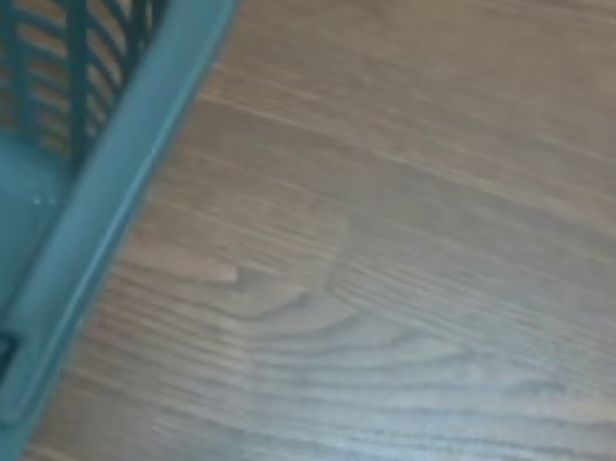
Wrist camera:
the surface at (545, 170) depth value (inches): 21.4
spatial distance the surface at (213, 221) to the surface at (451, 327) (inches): 5.5
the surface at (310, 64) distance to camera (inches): 21.3
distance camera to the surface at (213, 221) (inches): 19.9
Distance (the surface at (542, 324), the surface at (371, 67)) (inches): 6.9
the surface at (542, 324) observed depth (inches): 20.3
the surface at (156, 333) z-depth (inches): 19.0
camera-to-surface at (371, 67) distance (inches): 21.5
